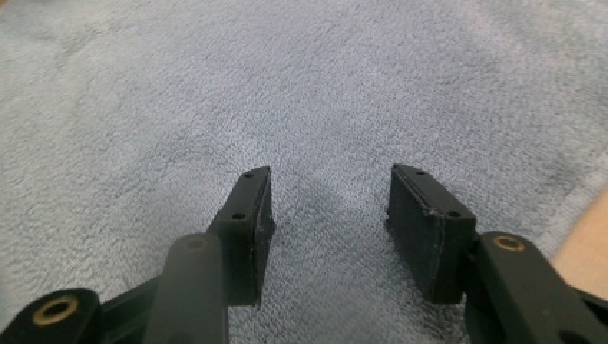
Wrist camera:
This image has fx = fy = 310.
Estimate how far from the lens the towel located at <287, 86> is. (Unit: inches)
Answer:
It's roughly 6.5 inches from the lens.
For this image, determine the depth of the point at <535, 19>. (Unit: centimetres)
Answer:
Approximately 15.5 centimetres.
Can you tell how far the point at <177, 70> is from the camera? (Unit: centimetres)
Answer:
Approximately 18.3 centimetres.
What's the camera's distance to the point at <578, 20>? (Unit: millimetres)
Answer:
Depth: 149 millimetres.
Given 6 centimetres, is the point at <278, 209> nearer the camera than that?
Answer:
nope
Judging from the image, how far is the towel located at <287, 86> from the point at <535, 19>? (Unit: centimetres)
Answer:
Straight line: 12.9 centimetres.
